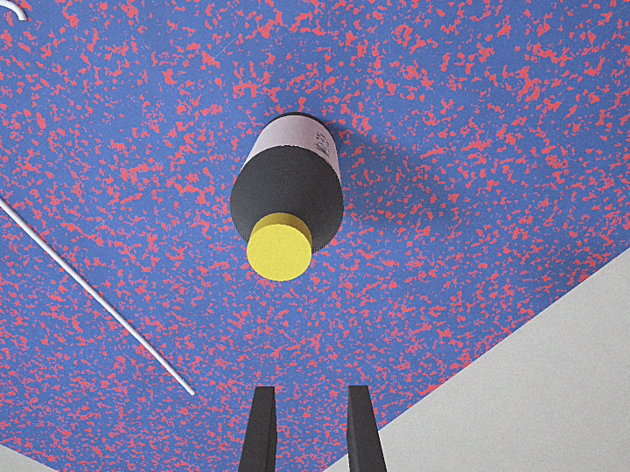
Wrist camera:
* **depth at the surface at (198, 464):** 531 millimeters
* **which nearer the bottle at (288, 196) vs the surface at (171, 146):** The bottle at (288, 196)
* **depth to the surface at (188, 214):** 381 millimeters
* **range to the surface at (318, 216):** 222 millimeters
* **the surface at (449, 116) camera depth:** 341 millimeters
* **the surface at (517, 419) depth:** 1740 millimeters
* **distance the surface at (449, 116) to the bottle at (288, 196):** 189 millimeters
